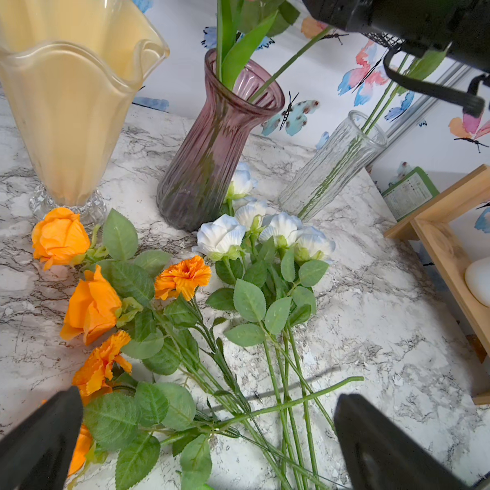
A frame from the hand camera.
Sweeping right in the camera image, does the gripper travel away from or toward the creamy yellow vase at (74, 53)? Away from
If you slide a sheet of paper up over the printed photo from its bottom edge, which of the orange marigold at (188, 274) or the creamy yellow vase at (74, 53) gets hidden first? The orange marigold
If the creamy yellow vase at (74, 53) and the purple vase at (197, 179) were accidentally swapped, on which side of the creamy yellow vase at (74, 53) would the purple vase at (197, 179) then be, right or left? Left
